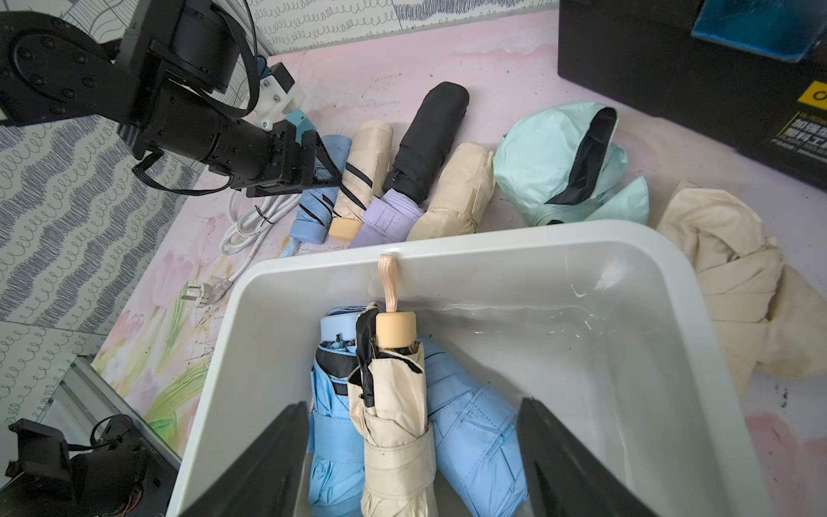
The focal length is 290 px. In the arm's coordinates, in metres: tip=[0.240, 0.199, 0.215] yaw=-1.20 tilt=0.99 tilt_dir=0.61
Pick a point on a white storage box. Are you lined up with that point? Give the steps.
White storage box: pixel (492, 238)
Where the gripper would land if lowered straight down: (481, 417)
Offset right in the picture ≈ 0.031 m
Offset up in the picture ≈ 0.088 m
Picture right, in the arm's axes = (cos(yaw), sin(yaw)) = (cos(-1.20), sin(-1.20)) = (0.362, -0.932)
Picture up, in the arm's axes = (-sin(yaw), cos(yaw)) = (0.932, 0.362)
Move = offset right · picture right + offset up · picture up = 0.031 · (0.362, -0.932) + 0.088 · (0.932, 0.362) = (0.093, 0.003) m
Target = tip + move = (0.240, 0.199) + (0.093, 0.003) = (0.333, 0.202) m
Distance to move = √(0.093² + 0.003²) = 0.093 m
Lined up (within 0.02 m)? 0.093 ≥ 0.02, so no
